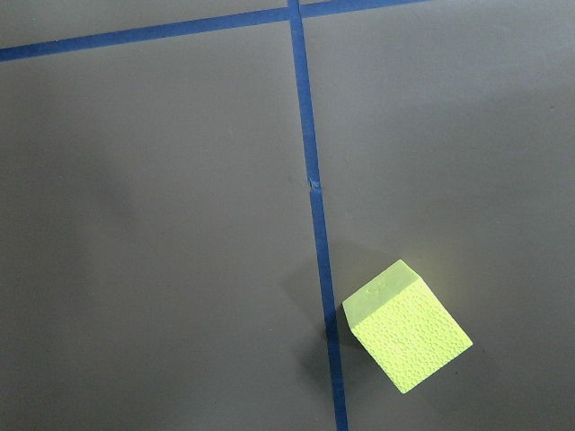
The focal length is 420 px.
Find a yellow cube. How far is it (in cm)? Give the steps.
Pixel: (396, 316)
Opposite edges: (369, 282), (438, 369)
Size in the image = sqrt((438 - 369)^2 + (369 - 282)^2) = 111 px
Actual size ≈ 8.1 cm
Depth = focal length * actual size / size in the image = 420 * 8.1 / 111 = 30.6 cm
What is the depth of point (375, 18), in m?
0.317
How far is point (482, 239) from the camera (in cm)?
33.3
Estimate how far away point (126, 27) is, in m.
0.323
